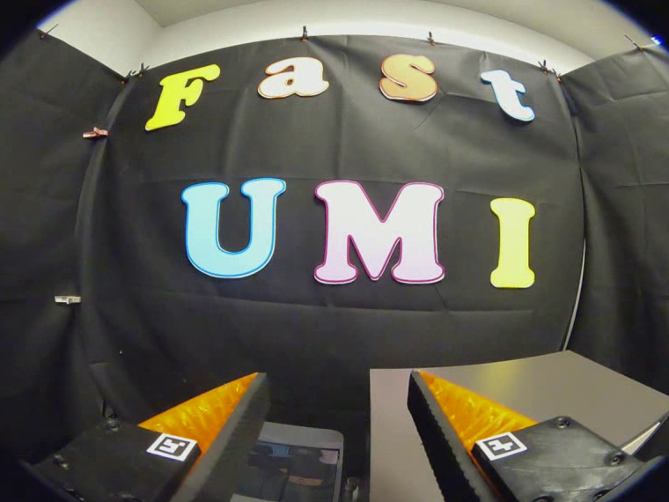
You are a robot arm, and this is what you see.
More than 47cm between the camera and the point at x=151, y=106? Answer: yes
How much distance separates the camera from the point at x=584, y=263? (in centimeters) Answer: 70.2cm
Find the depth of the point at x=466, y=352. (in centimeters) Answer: 71.7cm
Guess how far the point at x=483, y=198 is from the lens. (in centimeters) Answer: 75.3cm
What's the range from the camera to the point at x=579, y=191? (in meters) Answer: 0.734m
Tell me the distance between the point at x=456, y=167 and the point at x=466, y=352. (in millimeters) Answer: 619mm
